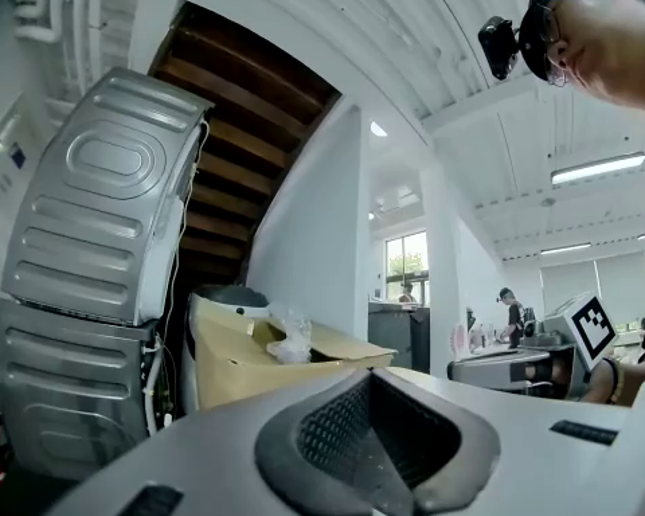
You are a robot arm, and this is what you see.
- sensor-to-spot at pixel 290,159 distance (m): 1.64
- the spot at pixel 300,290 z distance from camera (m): 1.35
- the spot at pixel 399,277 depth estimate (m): 3.42
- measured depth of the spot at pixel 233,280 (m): 2.35
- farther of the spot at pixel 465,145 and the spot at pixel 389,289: spot at pixel 389,289
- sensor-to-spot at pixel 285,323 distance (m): 0.62
